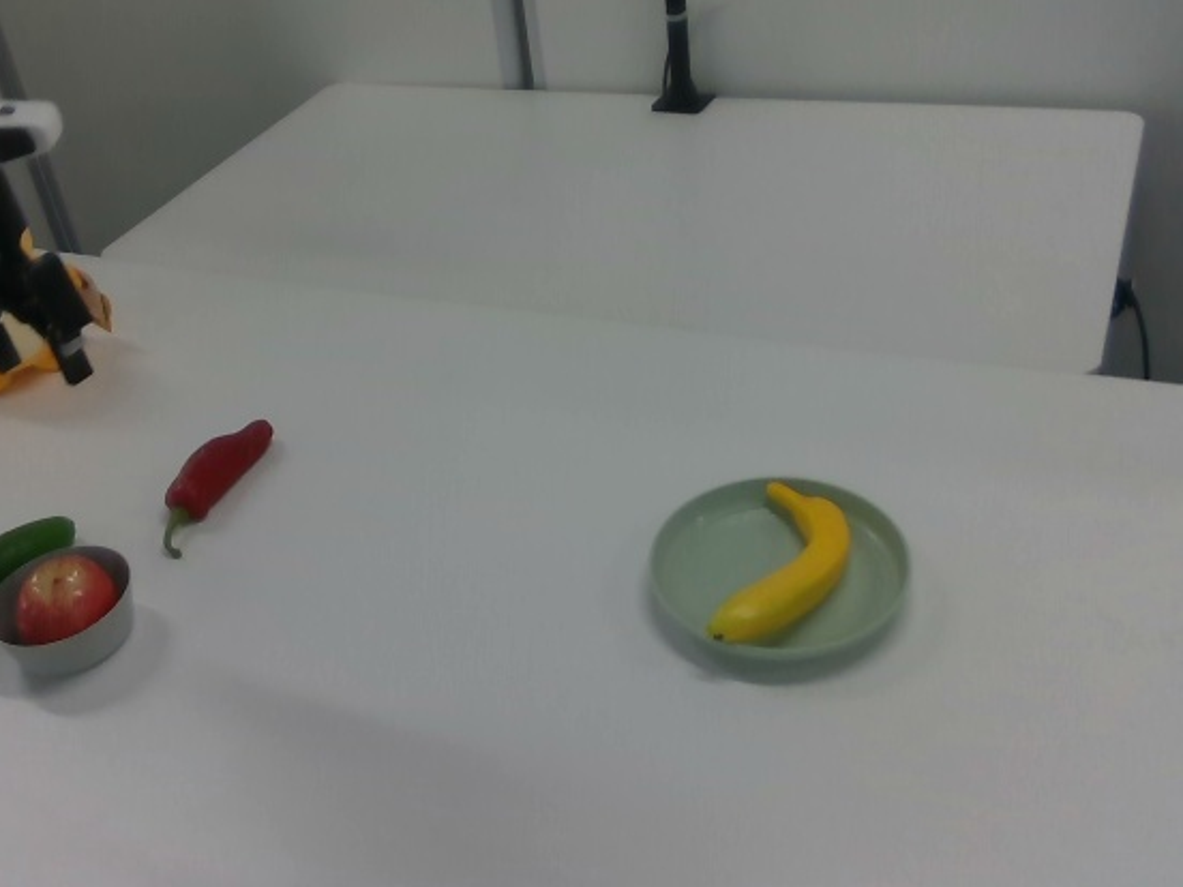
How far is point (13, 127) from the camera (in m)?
0.90
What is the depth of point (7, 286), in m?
0.95
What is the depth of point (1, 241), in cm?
93.6
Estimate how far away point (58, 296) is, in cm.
93.9
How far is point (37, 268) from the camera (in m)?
0.93
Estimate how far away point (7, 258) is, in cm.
94.1
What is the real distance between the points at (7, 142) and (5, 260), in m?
0.09
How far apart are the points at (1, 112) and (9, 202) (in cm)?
6.6
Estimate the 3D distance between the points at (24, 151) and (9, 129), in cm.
1.8
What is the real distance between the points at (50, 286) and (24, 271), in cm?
2.1
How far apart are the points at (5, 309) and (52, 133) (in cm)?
13.8
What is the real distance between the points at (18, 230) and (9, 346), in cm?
12.9
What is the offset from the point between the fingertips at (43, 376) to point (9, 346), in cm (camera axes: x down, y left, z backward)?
-2.4, 3.5, -2.2
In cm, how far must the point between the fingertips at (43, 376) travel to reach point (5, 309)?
7.6
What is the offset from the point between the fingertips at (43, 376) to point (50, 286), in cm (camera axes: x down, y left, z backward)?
-6.5, -3.3, 8.2
